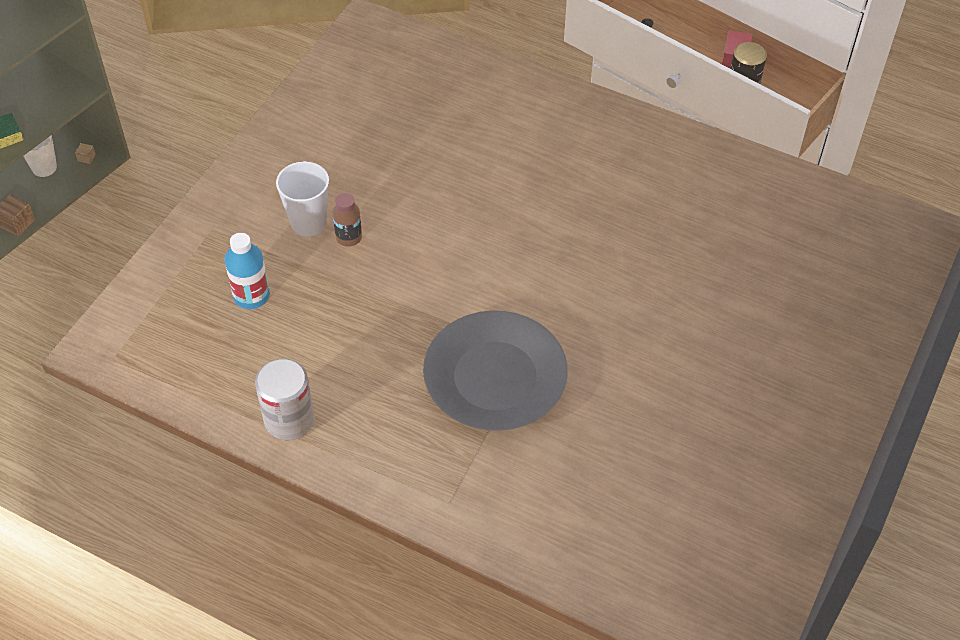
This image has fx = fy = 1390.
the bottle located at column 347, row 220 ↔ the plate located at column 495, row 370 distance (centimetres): 34
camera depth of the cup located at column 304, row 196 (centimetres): 225
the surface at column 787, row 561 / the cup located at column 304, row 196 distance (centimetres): 95
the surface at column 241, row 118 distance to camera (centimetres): 328
